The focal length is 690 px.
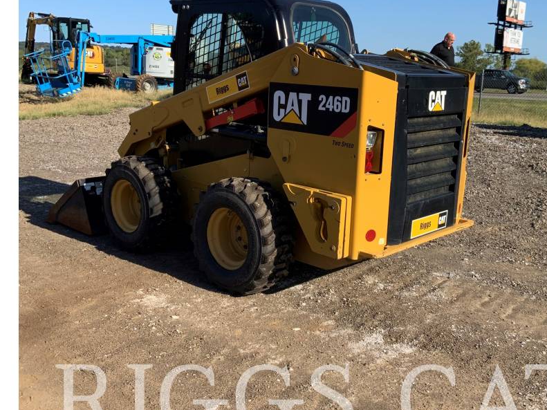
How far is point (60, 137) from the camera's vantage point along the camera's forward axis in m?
15.7

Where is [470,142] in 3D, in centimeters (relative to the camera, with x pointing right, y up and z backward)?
(343, 108, -1182)

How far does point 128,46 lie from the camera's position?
30485 mm

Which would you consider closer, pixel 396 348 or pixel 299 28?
pixel 396 348

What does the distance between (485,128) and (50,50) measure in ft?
57.2

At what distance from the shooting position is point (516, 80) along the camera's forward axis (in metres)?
35.2

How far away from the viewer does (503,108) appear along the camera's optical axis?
73.0 ft

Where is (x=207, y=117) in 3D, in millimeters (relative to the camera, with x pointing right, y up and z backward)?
(-619, 821, -6439)

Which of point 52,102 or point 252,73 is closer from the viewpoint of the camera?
point 252,73

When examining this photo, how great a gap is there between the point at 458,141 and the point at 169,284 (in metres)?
2.77

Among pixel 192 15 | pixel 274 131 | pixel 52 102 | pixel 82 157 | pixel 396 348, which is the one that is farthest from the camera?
pixel 52 102

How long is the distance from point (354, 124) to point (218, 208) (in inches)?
58.1

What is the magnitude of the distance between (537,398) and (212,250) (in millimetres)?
2927

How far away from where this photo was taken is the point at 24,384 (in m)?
4.15

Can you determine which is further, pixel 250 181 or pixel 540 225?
pixel 540 225

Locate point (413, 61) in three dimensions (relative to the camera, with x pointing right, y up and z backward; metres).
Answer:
(1.26, 1.30, -6.15)

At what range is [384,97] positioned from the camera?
4.92 meters

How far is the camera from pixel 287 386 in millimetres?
4131

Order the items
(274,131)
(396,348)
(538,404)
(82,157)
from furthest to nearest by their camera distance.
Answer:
(82,157) → (274,131) → (396,348) → (538,404)

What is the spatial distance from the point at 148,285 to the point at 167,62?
82.6 ft

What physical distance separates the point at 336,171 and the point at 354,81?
0.67m

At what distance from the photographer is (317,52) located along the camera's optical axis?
5258 mm

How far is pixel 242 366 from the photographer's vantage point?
173 inches
